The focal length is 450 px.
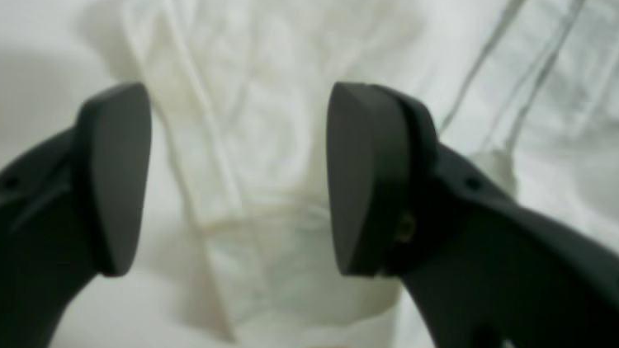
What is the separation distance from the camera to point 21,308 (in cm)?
7.1

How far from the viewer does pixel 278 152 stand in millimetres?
234

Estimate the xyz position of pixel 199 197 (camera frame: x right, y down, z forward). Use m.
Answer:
(-0.060, 0.013, 0.239)

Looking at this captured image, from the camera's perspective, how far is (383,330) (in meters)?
0.241

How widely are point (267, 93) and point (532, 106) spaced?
0.130 meters

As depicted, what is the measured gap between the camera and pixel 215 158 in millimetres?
235

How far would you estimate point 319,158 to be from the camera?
0.769 feet

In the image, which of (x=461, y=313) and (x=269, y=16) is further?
(x=269, y=16)

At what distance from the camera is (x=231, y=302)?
24.8 centimetres

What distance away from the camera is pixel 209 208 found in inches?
9.44

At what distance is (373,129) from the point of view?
87 mm

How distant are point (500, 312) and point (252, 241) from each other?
17.9cm

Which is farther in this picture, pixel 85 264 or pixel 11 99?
pixel 11 99

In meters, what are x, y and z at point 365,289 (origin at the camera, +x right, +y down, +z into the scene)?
(0.028, 0.060, 0.247)

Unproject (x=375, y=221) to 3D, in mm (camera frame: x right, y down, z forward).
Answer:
(12, 9, 88)

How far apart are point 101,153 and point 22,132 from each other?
19.9 centimetres

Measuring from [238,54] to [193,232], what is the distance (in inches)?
3.96

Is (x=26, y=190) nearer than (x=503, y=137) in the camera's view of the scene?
Yes

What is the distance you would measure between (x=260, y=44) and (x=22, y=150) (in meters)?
0.152

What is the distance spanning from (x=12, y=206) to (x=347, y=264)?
64 mm

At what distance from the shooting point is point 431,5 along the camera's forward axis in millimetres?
216
